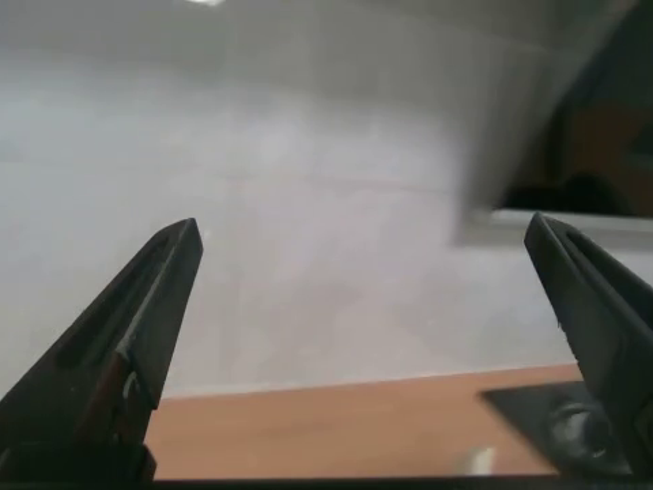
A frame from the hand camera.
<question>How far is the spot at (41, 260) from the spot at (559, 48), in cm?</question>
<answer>Roughly 88.5 centimeters.</answer>
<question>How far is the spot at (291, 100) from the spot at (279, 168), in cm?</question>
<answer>Roughly 10.1 centimeters.</answer>
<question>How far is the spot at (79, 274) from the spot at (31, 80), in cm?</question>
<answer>Roughly 26.5 centimeters.</answer>
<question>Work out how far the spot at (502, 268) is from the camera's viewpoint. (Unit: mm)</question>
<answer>861 millimeters.</answer>
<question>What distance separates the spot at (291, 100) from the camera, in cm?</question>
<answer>I'd estimate 65.3 centimeters.</answer>
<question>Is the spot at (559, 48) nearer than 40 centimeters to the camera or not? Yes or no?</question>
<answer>No</answer>
